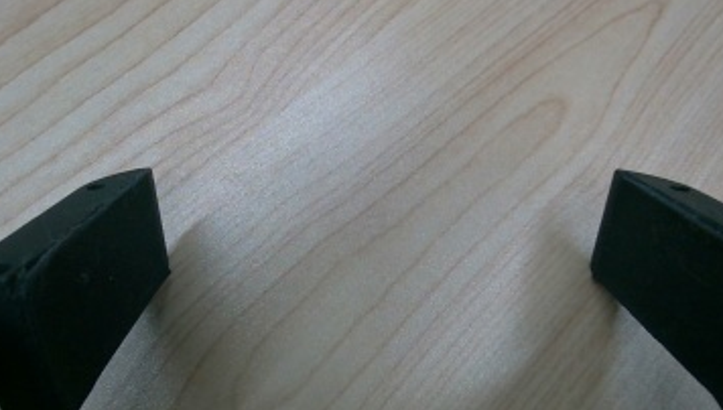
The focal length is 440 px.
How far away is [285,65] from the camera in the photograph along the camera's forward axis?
11.4 centimetres

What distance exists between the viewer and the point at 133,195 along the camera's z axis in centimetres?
7.0

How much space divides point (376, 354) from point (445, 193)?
0.039m

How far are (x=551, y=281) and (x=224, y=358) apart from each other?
0.070 meters

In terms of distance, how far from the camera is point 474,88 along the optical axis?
0.113 metres

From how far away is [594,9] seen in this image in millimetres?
124

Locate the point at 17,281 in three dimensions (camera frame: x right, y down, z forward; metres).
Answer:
(-0.039, 0.009, 0.048)

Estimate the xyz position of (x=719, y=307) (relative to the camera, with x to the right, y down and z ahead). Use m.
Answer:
(0.049, 0.014, 0.061)

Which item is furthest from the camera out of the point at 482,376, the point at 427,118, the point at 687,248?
the point at 427,118

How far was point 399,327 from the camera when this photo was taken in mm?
91

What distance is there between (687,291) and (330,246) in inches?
2.50

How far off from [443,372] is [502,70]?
0.077 m

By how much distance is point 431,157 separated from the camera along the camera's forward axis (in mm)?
106

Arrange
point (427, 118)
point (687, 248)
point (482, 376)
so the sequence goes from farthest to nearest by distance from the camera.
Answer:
point (427, 118), point (482, 376), point (687, 248)

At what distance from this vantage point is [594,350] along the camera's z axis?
91 mm

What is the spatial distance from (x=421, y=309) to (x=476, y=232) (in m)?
0.022

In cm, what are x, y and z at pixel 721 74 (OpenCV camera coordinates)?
(9.5, -3.5, 11.7)

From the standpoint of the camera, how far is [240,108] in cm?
10.9

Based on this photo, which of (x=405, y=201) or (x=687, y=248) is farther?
(x=405, y=201)

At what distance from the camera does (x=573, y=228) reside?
0.329 feet

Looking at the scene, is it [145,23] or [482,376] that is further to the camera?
[145,23]

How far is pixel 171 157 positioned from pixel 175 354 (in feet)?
0.148
